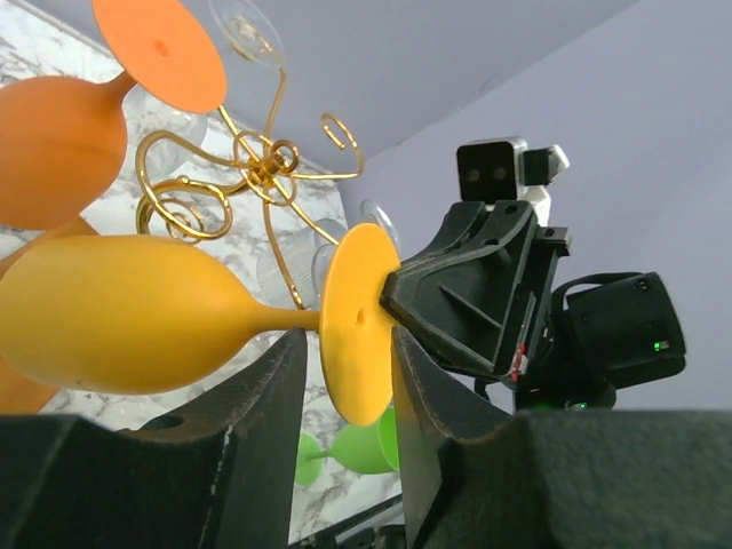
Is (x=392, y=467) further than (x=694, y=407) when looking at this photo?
No

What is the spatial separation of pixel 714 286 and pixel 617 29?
49.7 cm

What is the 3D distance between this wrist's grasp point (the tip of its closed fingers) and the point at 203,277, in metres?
0.07

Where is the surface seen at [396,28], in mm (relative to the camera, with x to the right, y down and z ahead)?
(44, -422, 745)

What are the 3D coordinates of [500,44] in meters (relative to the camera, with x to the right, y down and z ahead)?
(0.244, -0.442, 0.832)

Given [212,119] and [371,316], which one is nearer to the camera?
[371,316]

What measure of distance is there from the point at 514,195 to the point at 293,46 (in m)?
0.60

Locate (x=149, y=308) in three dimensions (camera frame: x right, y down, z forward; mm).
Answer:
(-80, 10, 163)

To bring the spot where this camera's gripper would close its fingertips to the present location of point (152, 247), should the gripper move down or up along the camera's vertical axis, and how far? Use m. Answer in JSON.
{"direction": "up", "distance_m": 0.032}

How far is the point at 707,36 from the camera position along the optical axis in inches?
28.83

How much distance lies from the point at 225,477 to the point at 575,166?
2.929 ft

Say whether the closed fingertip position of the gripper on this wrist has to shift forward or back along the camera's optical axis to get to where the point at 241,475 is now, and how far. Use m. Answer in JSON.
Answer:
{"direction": "back", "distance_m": 0.082}

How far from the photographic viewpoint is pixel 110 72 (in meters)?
0.64

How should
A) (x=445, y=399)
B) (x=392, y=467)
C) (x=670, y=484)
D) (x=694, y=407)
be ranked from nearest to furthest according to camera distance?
1. (x=670, y=484)
2. (x=445, y=399)
3. (x=392, y=467)
4. (x=694, y=407)

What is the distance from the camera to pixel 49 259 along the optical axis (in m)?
0.18

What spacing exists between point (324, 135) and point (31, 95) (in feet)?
2.49

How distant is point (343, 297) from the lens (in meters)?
0.15

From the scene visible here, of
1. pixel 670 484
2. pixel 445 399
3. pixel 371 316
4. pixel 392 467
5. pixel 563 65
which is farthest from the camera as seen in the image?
pixel 563 65

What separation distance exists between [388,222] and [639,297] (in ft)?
0.64

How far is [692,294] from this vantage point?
27.31 inches

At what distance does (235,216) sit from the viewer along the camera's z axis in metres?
0.74

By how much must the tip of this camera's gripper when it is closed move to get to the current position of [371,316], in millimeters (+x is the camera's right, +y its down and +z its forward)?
(7, -5, 26)

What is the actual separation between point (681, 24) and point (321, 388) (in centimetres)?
87.3

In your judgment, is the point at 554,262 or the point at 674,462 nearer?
the point at 674,462

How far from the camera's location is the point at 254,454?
0.245ft

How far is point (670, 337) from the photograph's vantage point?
272mm

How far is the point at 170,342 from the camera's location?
0.16 meters
